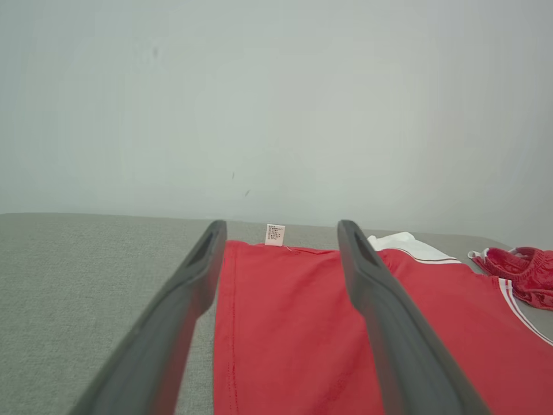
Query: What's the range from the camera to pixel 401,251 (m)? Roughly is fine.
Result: Around 0.41 meters
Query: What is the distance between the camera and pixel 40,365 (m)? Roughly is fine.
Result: Around 0.20 meters
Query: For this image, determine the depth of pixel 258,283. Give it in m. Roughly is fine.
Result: Around 0.32 meters
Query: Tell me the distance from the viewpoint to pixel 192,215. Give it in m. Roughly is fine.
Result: Around 0.57 meters
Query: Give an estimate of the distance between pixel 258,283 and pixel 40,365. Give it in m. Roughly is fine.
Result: Around 0.20 meters
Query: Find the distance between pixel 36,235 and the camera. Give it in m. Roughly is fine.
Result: Around 0.34 meters
